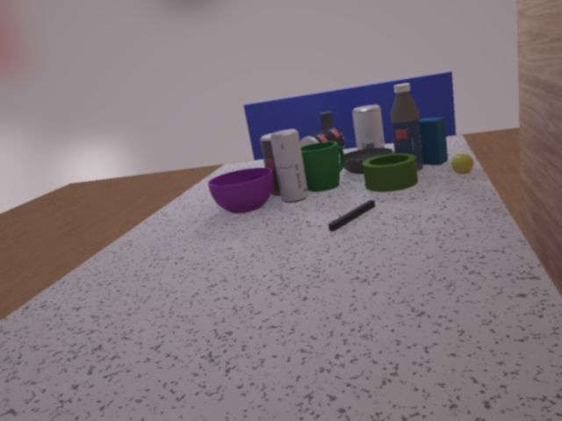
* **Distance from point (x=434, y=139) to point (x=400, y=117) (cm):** 9.1
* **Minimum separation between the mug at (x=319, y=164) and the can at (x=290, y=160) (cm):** 1.4
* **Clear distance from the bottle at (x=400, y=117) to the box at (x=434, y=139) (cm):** 0.8
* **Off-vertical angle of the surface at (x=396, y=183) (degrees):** 0
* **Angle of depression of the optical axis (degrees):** 17
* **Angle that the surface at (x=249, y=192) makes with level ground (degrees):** 82
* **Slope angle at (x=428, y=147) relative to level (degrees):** 90
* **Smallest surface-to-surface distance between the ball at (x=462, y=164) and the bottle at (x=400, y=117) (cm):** 7.7
